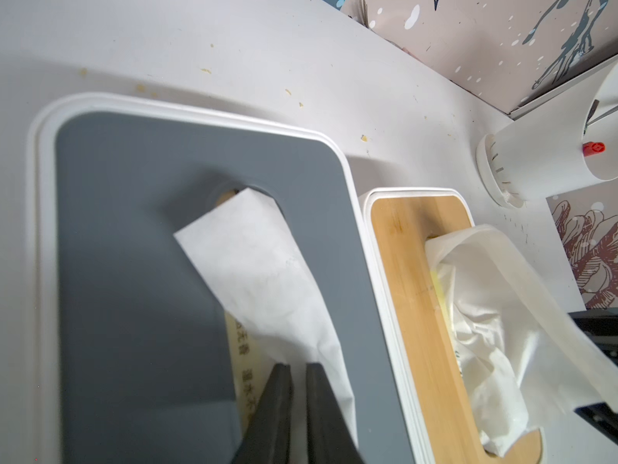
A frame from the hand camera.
Q: Give the straight-line distance between the flat tissue sheet near <254, 277> and the tool tip.
Options: 6.0 cm | 2.3 cm | 3.7 cm
A: 3.7 cm
